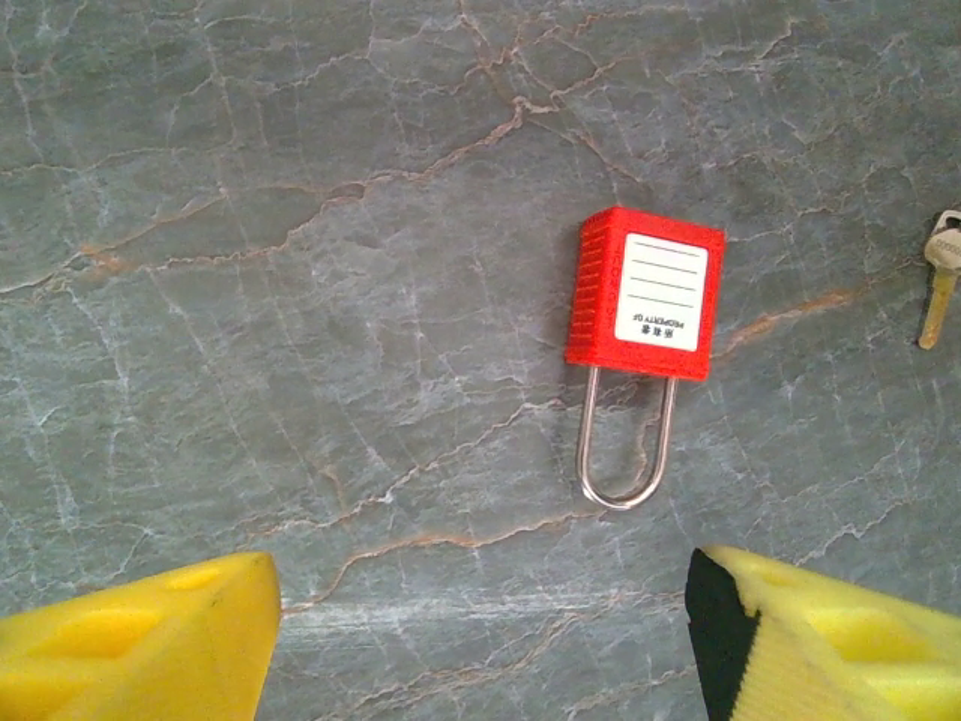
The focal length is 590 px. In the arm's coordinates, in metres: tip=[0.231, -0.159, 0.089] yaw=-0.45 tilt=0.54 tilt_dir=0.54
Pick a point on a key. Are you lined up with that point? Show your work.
Key: at (942, 283)
Going straight down, the gripper lands at: (398, 482)
Offset right in the image: about 0.207 m
Offset up in the image: about 0.060 m
Image right, in the arm's axes = (cos(yaw), sin(yaw)) = (cos(-0.45), sin(-0.45)) = (0.900, -0.435)
Image up, in the arm's axes = (-sin(yaw), cos(yaw)) = (0.435, 0.900)
Move = offset right * image right + offset up * image up = 0.207 * (0.900, -0.435) + 0.060 * (0.435, 0.900) = (0.212, -0.036) m
Goal = tip + move = (0.231, -0.159) + (0.212, -0.036) = (0.443, -0.195) m
Distance to move = sqrt(0.212^2 + (-0.036)^2) = 0.215 m
Lined up (within 0.02 m)? 0.215 >= 0.02, so no
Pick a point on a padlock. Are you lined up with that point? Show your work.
Padlock: at (643, 293)
Going straight down, the gripper lands at: (398, 482)
Offset right in the image: about 0.068 m
Offset up in the image: about 0.053 m
Image right, in the arm's axes = (cos(yaw), sin(yaw)) = (cos(-0.45), sin(-0.45)) = (0.900, -0.435)
Image up, in the arm's axes = (-sin(yaw), cos(yaw)) = (0.435, 0.900)
Move = offset right * image right + offset up * image up = 0.068 * (0.900, -0.435) + 0.053 * (0.435, 0.900) = (0.084, 0.018) m
Goal = tip + move = (0.231, -0.159) + (0.084, 0.018) = (0.315, -0.141) m
Distance to move = sqrt(0.084^2 + 0.018^2) = 0.086 m
Lined up (within 0.02 m)? 0.086 >= 0.02, so no
